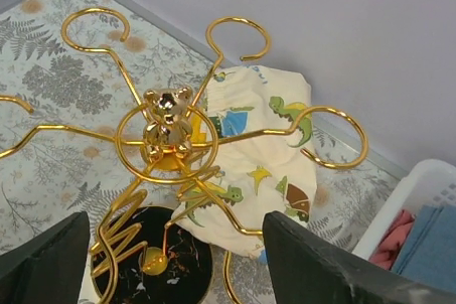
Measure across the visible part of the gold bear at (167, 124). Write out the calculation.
True span ≈ 2.6 cm
Opposite edges: (148, 124), (190, 125)
Span in the image = √((190 - 148)² + (125 - 124)²) = 42 px
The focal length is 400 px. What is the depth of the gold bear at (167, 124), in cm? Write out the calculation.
Depth = focal length · true span / span in the image = 400 · 2.6 / 42 = 24.8 cm
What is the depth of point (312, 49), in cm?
59.9
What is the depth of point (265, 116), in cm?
57.8
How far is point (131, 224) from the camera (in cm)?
50.8
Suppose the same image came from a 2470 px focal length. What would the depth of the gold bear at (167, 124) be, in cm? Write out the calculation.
Depth = focal length · true span / span in the image = 2470 · 2.6 / 42 = 152.9 cm
